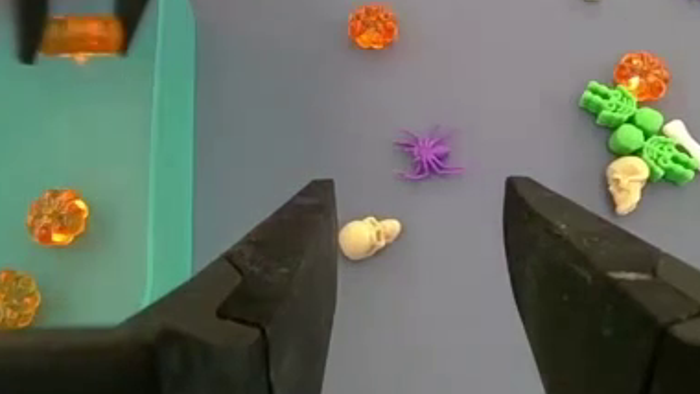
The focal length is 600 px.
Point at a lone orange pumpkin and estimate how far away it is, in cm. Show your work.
Position in the image: (373, 24)
Edges: (349, 26), (396, 26)
Span in the image = 396 − 349 = 47 px
Physical span ≈ 2.3 cm
Distance = focal length × physical span ÷ span in the image = 600 × 2.3 ÷ 47 = 29.4 cm
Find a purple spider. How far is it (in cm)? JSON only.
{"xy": [422, 153], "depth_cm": 25.7}
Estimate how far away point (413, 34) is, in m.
0.295
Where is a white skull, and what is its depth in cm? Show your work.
Position in the image: (625, 183)
Edges: (628, 157), (628, 212)
Span in the image = 212 − 157 = 55 px
Physical span ≈ 2.3 cm
Distance = focal length × physical span ÷ span in the image = 600 × 2.3 ÷ 55 = 25.1 cm
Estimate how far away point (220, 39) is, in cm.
29.8
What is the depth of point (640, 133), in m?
0.252
